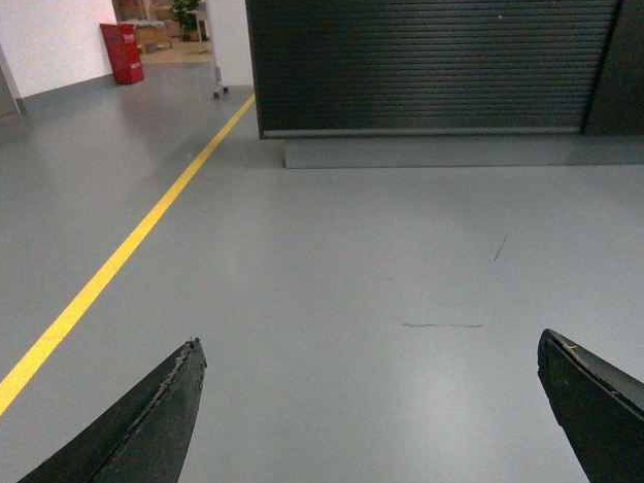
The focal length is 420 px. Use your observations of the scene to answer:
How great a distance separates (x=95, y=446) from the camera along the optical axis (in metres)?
0.068

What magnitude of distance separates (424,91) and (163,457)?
1761mm

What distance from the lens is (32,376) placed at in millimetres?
890

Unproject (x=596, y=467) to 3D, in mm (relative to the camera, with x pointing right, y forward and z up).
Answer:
(54, 80, -45)

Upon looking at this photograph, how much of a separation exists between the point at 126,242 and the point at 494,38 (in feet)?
4.957

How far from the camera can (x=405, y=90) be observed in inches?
65.34

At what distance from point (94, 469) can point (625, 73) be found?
2.070 metres

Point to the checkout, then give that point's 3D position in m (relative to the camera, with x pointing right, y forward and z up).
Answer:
(435, 62), at (0.439, 1.608, 0.696)

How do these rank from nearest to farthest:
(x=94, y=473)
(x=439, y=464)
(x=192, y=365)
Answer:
(x=94, y=473)
(x=192, y=365)
(x=439, y=464)

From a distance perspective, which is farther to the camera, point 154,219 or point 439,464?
point 154,219

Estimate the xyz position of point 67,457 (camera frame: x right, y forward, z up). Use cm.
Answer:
(-4.1, 6.6, -3.5)

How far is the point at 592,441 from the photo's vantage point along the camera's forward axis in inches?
3.13

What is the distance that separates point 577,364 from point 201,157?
2.151 metres

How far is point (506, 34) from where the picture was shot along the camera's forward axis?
1.553m

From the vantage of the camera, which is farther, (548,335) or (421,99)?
(421,99)

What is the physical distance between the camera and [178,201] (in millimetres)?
1627

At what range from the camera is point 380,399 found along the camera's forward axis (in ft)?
2.630

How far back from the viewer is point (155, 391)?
0.079 m
